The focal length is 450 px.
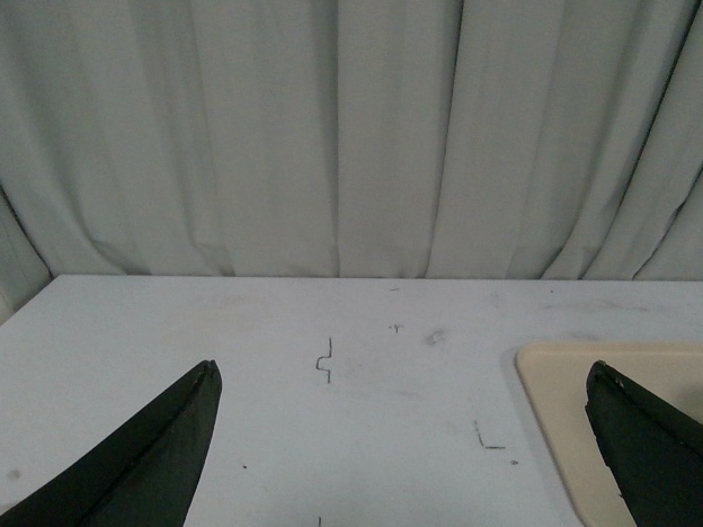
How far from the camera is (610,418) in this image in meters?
0.091

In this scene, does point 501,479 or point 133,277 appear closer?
point 501,479

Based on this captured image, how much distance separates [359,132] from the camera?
48.9cm

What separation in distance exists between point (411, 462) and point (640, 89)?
43.4 cm

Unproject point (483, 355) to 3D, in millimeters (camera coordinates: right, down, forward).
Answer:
(145, 100, 488)

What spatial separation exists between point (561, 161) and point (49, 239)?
655 mm

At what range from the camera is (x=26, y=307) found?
0.572 m

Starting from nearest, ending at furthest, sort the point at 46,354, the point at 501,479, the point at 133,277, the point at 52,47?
1. the point at 501,479
2. the point at 52,47
3. the point at 46,354
4. the point at 133,277

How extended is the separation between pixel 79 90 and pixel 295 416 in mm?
408

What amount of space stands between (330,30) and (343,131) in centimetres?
9.8

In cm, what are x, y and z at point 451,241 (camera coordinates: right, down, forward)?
(12.7, -2.8, 57.5)

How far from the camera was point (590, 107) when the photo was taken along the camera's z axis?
485 mm

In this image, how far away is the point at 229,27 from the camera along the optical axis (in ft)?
1.421

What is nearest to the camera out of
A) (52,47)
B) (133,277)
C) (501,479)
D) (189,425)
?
(189,425)

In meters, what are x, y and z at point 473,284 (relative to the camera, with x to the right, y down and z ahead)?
(0.168, 0.029, 0.616)

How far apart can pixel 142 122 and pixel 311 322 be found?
0.290m

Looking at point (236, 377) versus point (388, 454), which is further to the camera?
point (236, 377)

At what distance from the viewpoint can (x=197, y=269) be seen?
2.038ft

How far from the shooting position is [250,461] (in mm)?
374

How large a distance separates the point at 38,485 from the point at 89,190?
1.109ft

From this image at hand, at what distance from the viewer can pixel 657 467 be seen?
0.258ft

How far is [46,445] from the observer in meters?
0.387

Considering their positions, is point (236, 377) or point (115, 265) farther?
point (115, 265)
